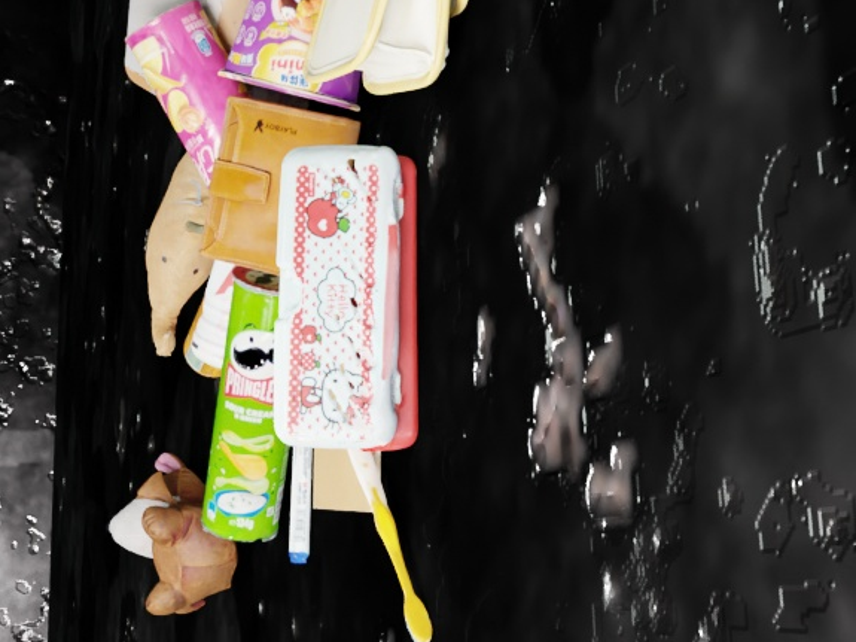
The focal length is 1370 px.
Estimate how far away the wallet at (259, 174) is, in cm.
106.2
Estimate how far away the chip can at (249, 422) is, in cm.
116.2
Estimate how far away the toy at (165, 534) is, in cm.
139.8
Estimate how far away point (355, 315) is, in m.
0.865
